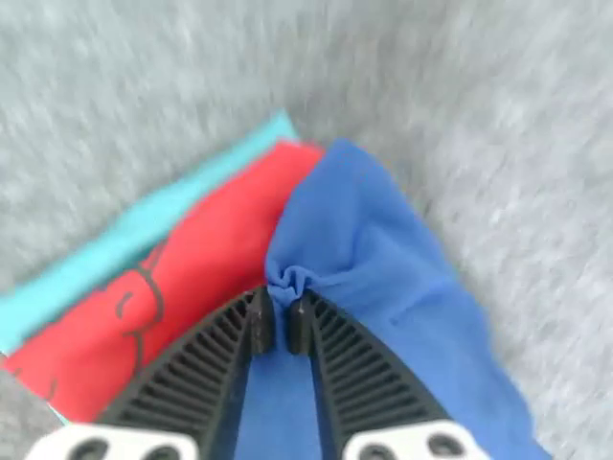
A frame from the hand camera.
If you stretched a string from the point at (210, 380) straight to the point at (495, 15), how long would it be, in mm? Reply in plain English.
The 3D distance between the point at (210, 380) and the point at (495, 15) comes to 209 millimetres.
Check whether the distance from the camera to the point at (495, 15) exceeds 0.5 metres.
no
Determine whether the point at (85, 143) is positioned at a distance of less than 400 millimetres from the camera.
yes
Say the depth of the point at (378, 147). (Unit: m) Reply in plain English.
From where the picture was taken, the point at (378, 147) is about 0.205 metres away.
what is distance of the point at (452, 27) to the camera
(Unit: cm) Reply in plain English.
The camera sees the point at (452, 27) at a depth of 20.5 centimetres.
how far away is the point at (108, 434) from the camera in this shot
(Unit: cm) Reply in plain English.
The distance from the camera to the point at (108, 434) is 7.1 centimetres.
